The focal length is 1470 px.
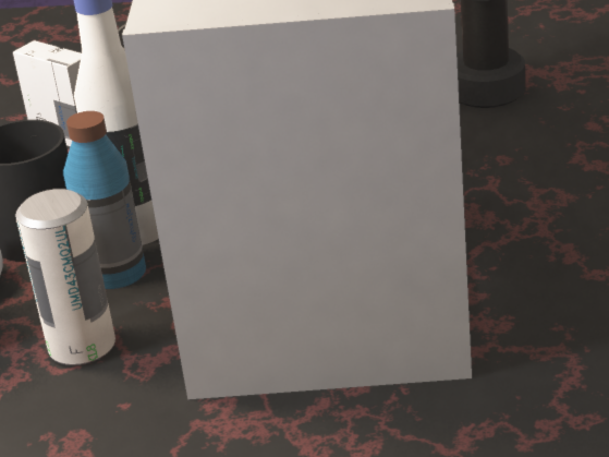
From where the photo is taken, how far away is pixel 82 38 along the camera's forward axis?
1211mm

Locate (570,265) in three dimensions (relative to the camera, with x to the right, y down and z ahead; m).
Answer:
(0.219, 0.031, 1.202)

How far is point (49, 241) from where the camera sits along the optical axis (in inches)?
42.81

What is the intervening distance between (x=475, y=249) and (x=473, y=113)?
24.2cm

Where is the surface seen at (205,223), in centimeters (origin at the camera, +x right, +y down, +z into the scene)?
(-6.9, -0.4, 102.0)

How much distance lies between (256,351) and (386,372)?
3.85 inches

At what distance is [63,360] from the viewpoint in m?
1.148

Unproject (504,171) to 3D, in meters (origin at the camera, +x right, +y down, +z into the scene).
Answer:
(0.184, -0.052, 1.340)

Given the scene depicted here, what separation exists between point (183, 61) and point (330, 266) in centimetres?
18.6

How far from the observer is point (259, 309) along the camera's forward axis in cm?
105.9

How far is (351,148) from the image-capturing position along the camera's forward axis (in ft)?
3.240

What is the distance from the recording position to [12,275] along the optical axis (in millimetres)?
1274

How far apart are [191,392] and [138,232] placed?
191 millimetres

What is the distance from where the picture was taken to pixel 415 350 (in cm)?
107.7

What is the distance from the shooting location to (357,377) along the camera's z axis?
1092 mm

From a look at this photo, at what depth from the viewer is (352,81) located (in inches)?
37.81
